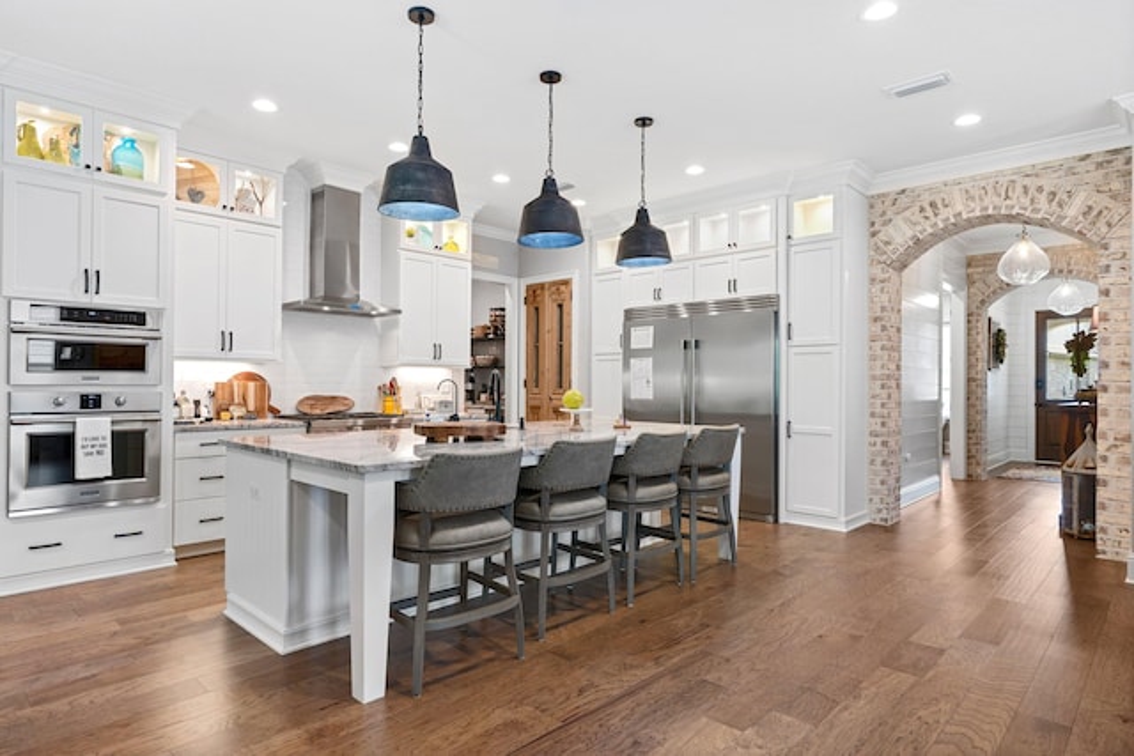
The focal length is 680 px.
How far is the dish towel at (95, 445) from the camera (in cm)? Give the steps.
Endpoints: (93, 416), (93, 480)
True size ≈ 37.0 cm
Size in the image = 480 - 416 = 64 px
Depth = focal length · true size / size in the image = 680 · 37.0 / 64 = 393.1 cm
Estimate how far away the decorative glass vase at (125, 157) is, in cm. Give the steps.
Endpoints: (127, 136), (127, 177)
True size ≈ 25.4 cm
Size in the image = 177 - 136 = 41 px
Depth = focal length · true size / size in the image = 680 · 25.4 / 41 = 421.3 cm
